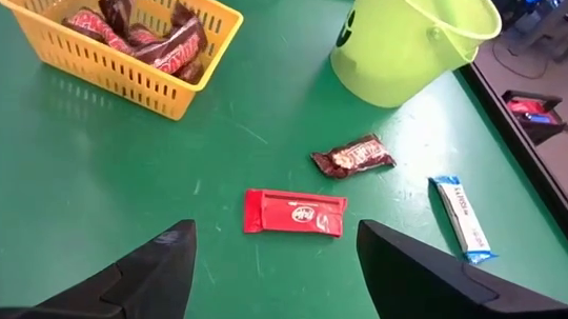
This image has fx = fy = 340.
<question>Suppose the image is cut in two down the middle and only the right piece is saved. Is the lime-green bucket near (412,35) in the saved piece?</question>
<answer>yes</answer>
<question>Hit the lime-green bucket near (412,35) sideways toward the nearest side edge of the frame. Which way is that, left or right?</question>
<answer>right</answer>
